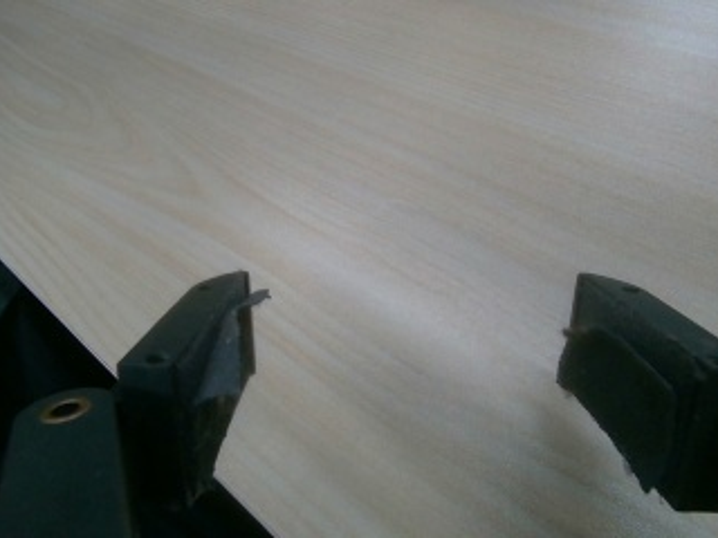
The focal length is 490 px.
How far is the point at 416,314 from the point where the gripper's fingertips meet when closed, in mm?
29

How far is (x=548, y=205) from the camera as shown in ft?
0.482

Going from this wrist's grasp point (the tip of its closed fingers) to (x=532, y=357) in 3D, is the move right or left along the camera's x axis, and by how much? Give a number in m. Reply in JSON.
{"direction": "right", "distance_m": 0.035}

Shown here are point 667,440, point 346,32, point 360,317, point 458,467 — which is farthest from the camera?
point 346,32

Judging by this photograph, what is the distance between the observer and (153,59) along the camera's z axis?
22.8cm

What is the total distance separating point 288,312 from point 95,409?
3.40 inches

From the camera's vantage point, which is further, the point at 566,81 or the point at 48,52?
the point at 48,52

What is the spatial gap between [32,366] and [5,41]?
7.38 inches

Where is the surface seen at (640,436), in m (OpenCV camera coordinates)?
(0.044, 0.026, 0.075)

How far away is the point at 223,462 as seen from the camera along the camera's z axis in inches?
5.22

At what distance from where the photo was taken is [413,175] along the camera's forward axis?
16.3cm

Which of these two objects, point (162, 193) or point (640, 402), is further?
point (162, 193)

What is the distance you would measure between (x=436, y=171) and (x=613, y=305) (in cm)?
9.1

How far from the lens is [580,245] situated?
0.454 feet

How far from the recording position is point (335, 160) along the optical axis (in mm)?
174

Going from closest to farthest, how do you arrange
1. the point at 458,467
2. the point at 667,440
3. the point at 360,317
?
the point at 667,440, the point at 458,467, the point at 360,317

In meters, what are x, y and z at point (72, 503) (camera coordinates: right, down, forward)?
(-0.029, 0.024, 0.050)

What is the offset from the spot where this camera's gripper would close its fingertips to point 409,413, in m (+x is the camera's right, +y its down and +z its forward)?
(0.003, 0.031, 0.015)

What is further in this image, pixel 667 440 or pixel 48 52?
pixel 48 52

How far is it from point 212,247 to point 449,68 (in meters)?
0.110

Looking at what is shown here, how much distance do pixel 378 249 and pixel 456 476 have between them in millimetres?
68

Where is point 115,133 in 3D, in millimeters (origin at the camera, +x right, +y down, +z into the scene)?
(-103, -58, 208)

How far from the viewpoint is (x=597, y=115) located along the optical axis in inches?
6.23

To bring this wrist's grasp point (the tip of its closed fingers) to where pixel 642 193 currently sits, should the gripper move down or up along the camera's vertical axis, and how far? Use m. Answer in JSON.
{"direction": "up", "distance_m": 0.029}

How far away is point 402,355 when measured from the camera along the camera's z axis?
0.443 feet

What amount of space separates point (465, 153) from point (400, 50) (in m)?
0.061

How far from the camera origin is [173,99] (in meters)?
0.210
